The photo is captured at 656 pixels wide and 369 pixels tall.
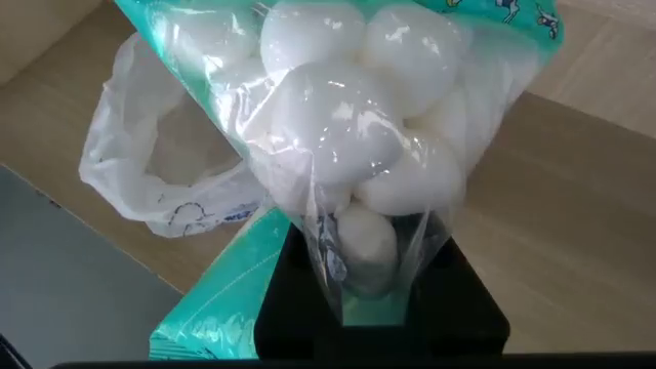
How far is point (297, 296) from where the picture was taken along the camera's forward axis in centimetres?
7.7

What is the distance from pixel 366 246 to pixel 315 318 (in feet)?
0.063

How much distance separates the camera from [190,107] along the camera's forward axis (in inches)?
19.01

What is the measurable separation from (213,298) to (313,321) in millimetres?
52

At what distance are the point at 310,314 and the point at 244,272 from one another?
44 millimetres

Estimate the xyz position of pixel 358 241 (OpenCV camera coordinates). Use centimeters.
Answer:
(0.7, 1.3, 7.5)

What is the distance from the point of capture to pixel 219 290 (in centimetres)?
11.0

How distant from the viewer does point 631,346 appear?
13.31 inches

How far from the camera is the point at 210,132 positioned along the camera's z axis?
1.519ft

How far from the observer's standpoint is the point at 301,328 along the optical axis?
69 millimetres

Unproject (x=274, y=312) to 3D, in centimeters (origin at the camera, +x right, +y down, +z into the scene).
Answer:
(-1.2, 2.8, 7.3)

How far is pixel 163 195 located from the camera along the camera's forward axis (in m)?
0.382

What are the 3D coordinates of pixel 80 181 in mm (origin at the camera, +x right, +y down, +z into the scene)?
(-344, -1, 461)

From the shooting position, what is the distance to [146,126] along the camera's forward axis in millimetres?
441

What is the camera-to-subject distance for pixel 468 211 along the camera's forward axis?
41.1 cm
